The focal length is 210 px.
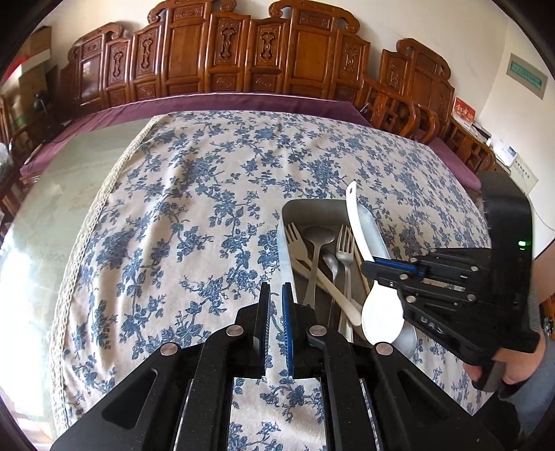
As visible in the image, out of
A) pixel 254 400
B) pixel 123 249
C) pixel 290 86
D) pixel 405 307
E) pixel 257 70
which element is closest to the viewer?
pixel 405 307

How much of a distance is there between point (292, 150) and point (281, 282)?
0.977 feet

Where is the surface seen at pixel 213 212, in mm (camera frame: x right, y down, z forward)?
(-92, -34, 300)

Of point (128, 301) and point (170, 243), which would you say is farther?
point (170, 243)

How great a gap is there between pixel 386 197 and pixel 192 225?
0.352 metres

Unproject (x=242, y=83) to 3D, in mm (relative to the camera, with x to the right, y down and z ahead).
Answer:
(-190, -843, 951)

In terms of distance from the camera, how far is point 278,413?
15.9cm

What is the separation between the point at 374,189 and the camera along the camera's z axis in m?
0.385

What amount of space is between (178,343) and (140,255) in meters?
0.125

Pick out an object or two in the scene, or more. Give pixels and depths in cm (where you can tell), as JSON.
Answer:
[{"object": "cream plastic fork", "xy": [295, 239], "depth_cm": 27.2}, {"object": "white rice spoon", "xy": [383, 315], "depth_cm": 16.6}, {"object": "glass-topped table", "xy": [38, 222]}, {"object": "wall", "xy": [503, 69]}, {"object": "metal tray", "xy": [314, 206], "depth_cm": 27.2}, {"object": "blue floral tablecloth", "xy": [194, 194], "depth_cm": 31.4}]

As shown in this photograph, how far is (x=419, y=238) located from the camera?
32.7cm

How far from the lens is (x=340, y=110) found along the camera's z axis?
3.089 ft

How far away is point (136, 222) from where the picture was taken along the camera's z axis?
0.271m

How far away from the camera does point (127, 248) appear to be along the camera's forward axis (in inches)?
9.53

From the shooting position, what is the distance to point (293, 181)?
35.8 centimetres

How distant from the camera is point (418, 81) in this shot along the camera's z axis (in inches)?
35.86

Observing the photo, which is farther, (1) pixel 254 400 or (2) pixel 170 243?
(2) pixel 170 243

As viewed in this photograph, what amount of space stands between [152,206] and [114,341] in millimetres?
204
